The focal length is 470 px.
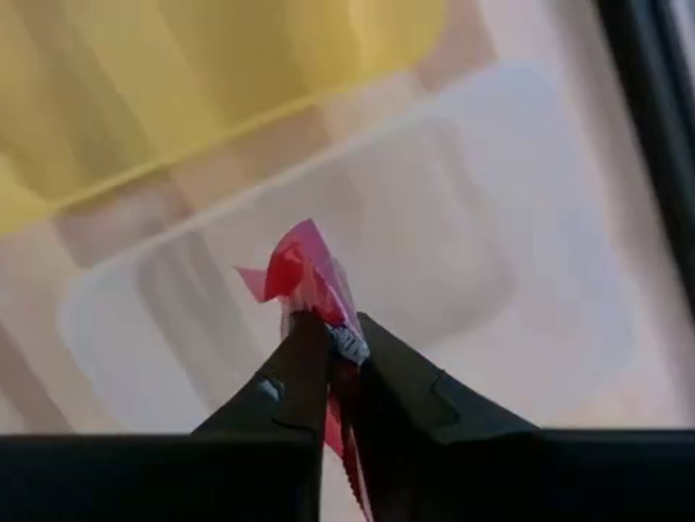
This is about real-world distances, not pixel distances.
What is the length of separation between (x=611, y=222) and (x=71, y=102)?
267 mm

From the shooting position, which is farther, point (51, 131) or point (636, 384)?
point (636, 384)

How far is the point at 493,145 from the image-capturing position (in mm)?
236

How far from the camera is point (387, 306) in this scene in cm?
23.9

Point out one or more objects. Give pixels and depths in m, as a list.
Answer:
- red candy (304, 276): 0.107 m

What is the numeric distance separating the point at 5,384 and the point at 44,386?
1.8 cm

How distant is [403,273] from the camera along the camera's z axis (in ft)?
0.78

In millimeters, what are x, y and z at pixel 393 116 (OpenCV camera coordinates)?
(21, -67, 224)

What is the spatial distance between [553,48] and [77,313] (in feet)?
0.84

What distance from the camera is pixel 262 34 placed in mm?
205

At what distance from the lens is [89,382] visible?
0.707 ft

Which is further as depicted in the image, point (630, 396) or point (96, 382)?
point (630, 396)

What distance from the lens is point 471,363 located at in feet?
0.83

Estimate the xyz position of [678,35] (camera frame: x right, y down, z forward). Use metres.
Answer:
(0.148, -0.102, 0.228)

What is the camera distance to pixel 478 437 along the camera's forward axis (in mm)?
58

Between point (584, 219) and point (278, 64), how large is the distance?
17.0 cm

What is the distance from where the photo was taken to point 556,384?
267 mm

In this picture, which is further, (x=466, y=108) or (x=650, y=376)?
(x=650, y=376)
